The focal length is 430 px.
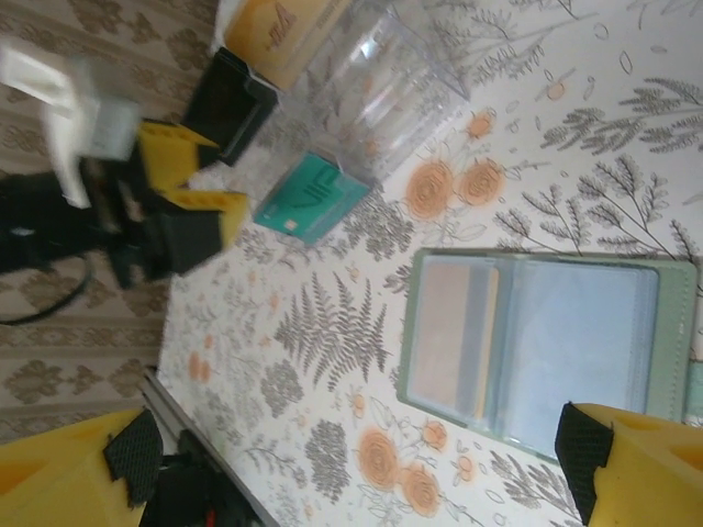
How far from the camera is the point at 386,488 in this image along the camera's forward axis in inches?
11.67

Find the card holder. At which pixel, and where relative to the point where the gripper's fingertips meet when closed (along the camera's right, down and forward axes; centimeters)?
(549, 340), offset (9.8, 0.4, 12.4)

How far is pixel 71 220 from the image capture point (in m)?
0.255

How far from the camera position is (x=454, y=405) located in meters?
0.254

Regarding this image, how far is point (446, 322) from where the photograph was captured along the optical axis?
0.867ft

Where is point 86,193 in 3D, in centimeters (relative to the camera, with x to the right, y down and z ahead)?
(-15.6, -4.0, 24.7)

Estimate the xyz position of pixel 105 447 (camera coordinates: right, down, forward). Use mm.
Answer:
(-44, 32, 74)

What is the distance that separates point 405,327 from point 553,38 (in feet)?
0.641

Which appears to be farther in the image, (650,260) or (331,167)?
(331,167)

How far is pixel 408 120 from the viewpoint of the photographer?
0.322m

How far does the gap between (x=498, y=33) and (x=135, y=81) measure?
2.019 feet

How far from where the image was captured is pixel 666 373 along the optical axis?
0.590 feet

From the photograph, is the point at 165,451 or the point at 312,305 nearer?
the point at 312,305

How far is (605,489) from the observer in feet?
0.257

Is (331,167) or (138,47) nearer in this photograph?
(331,167)

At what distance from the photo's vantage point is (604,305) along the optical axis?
0.201 meters

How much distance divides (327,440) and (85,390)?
1.761 ft
